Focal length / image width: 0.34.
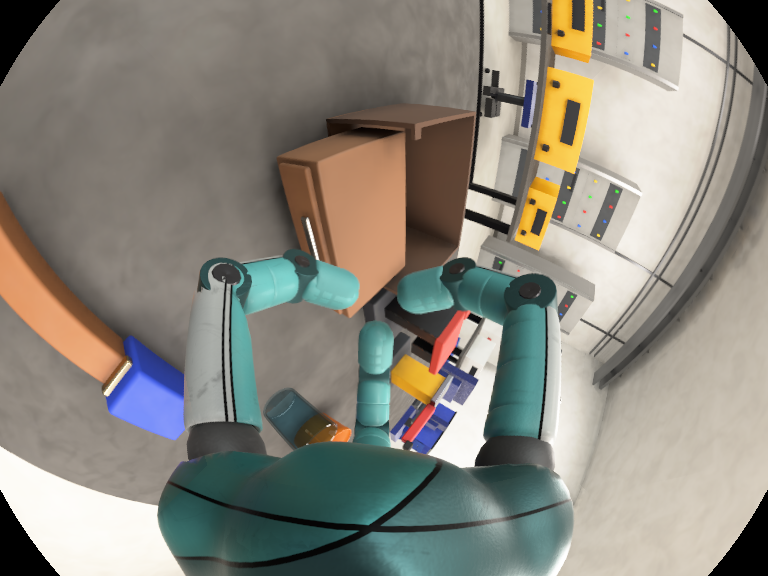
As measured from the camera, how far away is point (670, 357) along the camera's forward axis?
2318 mm

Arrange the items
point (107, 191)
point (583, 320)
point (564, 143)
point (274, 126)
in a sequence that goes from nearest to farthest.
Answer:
point (107, 191) → point (274, 126) → point (564, 143) → point (583, 320)

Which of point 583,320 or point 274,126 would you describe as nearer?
point 274,126

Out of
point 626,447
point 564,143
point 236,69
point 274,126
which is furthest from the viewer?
point 626,447

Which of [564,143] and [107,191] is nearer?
[107,191]

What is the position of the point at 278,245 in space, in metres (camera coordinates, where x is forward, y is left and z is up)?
(0.216, 0.093, 0.038)

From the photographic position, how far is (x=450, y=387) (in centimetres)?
179.5

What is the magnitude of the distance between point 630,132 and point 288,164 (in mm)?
4660

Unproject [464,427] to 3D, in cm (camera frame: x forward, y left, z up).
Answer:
(415.5, -147.1, -254.9)

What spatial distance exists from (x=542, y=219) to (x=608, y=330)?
4.678 metres

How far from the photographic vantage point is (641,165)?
7.297 feet

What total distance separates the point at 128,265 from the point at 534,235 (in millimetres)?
2172

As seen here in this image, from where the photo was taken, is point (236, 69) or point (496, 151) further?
point (496, 151)

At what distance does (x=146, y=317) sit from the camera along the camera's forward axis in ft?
0.435

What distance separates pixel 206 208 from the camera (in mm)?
147

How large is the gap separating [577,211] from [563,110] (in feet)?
8.286

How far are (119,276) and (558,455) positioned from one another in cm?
576.8

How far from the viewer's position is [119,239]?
0.100 m

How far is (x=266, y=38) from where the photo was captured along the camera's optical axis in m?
0.109

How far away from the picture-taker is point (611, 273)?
139.89 inches

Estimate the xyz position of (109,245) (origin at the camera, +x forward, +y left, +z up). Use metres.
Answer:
(0.095, 0.168, 0.026)

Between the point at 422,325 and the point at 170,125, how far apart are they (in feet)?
1.159

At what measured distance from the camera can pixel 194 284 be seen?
16.1cm
